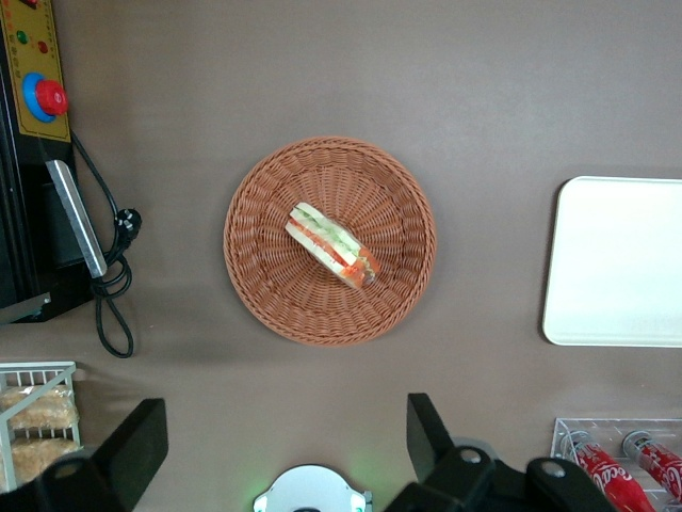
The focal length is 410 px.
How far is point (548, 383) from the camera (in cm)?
67.8
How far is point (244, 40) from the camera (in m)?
0.576
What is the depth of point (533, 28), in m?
0.582
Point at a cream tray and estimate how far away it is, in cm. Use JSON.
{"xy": [623, 262], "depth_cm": 64.0}
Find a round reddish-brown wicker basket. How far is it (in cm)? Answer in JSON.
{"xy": [265, 277], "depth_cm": 62.0}
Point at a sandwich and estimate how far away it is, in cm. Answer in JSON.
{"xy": [331, 244], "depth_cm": 51.9}
